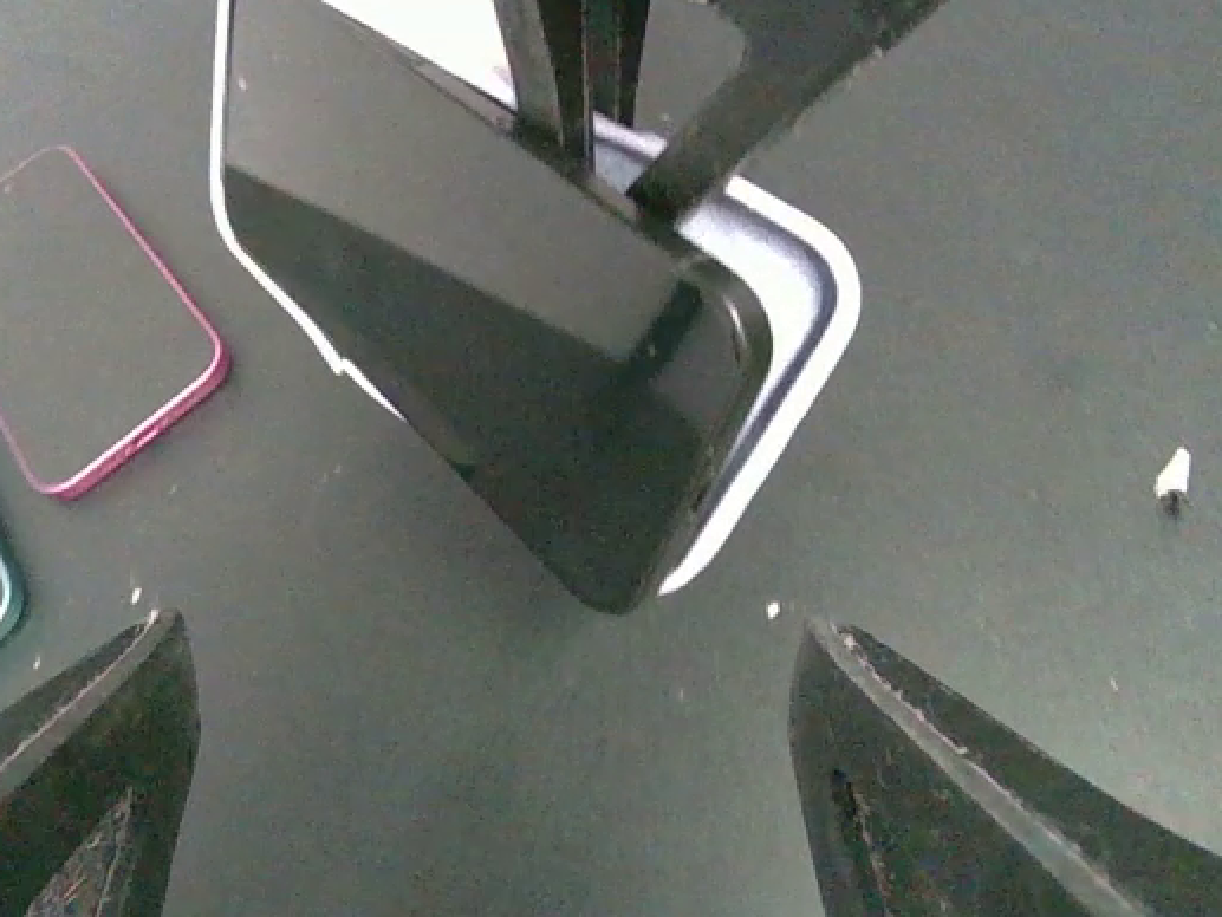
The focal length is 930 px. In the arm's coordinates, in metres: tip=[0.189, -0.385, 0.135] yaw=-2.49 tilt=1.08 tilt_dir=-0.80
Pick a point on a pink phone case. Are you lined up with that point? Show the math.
Pink phone case: at (209, 379)
Where the gripper would land if lowered vertically: (622, 853)
Offset right in the picture ~ -0.118 m
Offset up in the picture ~ 0.131 m
Picture right, in the arm's axes = (cos(yaw), sin(yaw)) = (cos(-2.49), sin(-2.49)) = (-0.795, -0.606)
Picture up, in the arm's axes = (-sin(yaw), cos(yaw)) = (0.606, -0.795)
Move = offset right * picture right + offset up * picture up = -0.118 * (-0.795, -0.606) + 0.131 * (0.606, -0.795) = (0.173, -0.033) m
Goal = tip + move = (0.189, -0.385) + (0.173, -0.033) = (0.362, -0.418) m
Length of the move = sqrt(0.173**2 + (-0.033)**2) = 0.176 m
Lined up (within 0.02 m)? 0.176 >= 0.02, so no
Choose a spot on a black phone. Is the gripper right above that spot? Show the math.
Black phone: at (575, 360)
Where the gripper would land if lowered vertically: (622, 853)
Offset right in the picture ~ 0.006 m, ignoring height (the point only appears left of the landing spot because of the viewpoint)
Offset up in the picture ~ 0.059 m
Picture right, in the arm's axes = (cos(yaw), sin(yaw)) = (cos(-2.49), sin(-2.49)) = (-0.795, -0.606)
Picture up, in the arm's axes = (-sin(yaw), cos(yaw)) = (0.606, -0.795)
Move = offset right * picture right + offset up * picture up = 0.006 * (-0.795, -0.606) + 0.059 * (0.606, -0.795) = (0.031, -0.051) m
Goal = tip + move = (0.189, -0.385) + (0.031, -0.051) = (0.220, -0.436) m
Length of the move = sqrt(0.031**2 + (-0.051)**2) = 0.060 m
Lined up (within 0.02 m)? 0.060 >= 0.02, so no
